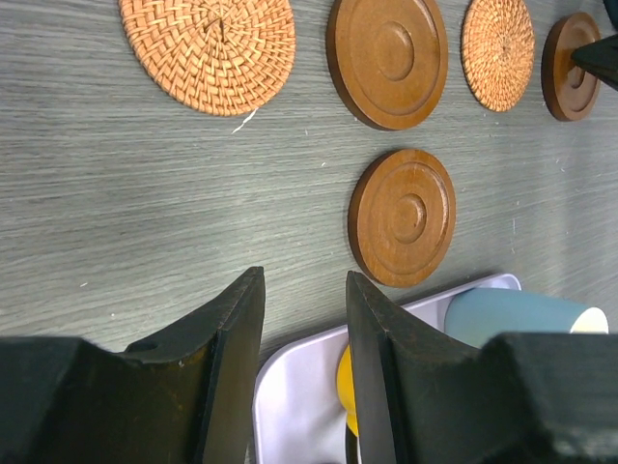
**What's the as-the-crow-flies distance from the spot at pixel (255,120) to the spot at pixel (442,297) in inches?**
8.5

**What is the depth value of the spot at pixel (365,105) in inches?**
10.2

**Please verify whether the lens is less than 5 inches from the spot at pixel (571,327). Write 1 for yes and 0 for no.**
0

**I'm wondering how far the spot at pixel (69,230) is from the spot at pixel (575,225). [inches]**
21.2

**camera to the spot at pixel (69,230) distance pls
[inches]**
7.3

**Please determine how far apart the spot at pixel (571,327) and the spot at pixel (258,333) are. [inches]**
9.6

